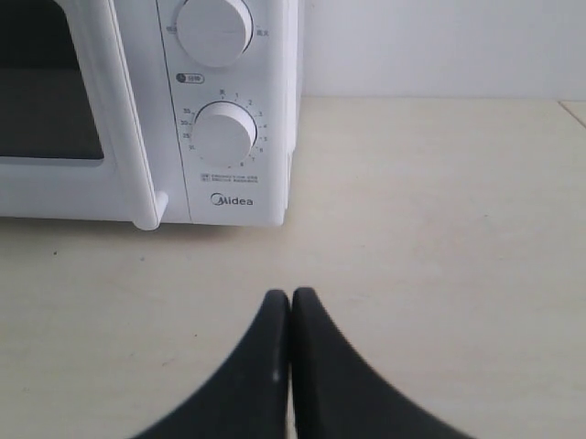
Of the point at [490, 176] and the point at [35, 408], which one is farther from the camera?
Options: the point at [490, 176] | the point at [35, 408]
the point at [490, 176]
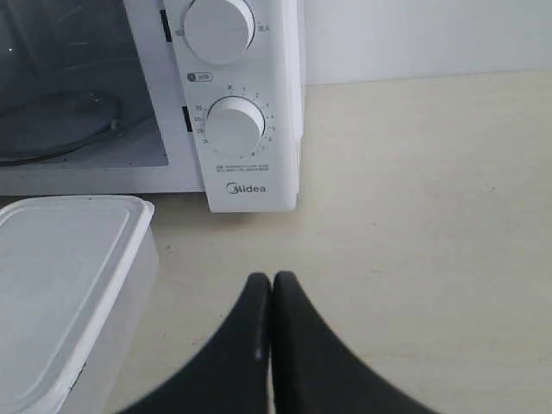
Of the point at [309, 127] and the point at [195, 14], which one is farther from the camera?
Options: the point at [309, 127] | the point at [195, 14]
the point at [309, 127]
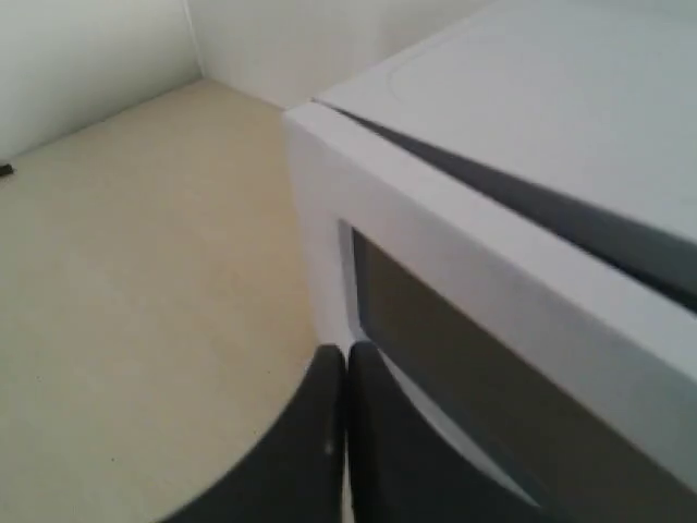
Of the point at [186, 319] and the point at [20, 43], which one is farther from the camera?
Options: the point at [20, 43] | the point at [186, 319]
the point at [20, 43]
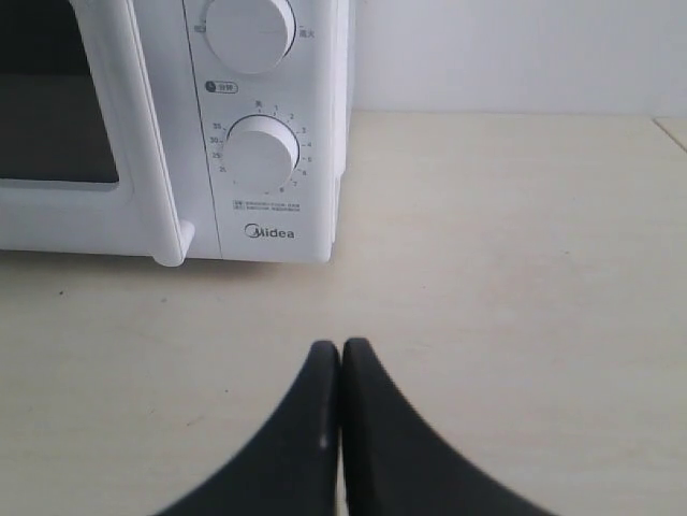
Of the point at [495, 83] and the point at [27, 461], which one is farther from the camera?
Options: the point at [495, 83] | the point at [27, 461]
the point at [495, 83]
